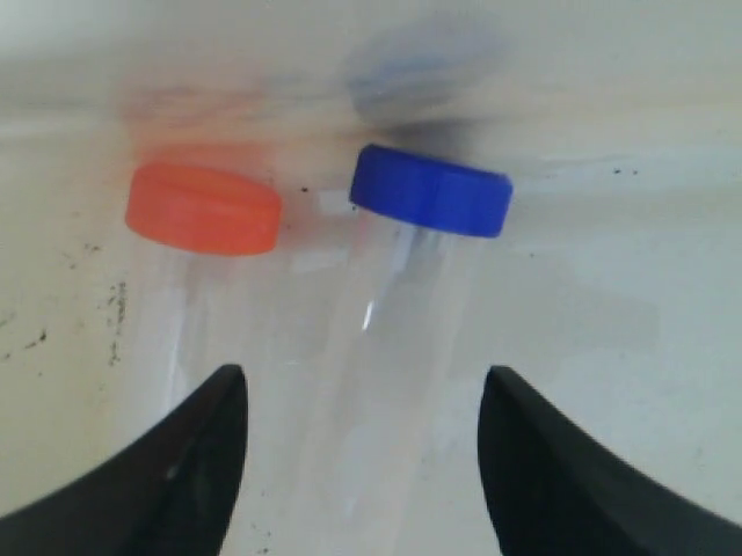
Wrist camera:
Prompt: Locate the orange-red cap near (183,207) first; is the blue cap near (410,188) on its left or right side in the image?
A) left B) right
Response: B

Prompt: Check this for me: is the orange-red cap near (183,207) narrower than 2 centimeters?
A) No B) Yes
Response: A

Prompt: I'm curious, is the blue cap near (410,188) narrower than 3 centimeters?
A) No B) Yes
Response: B

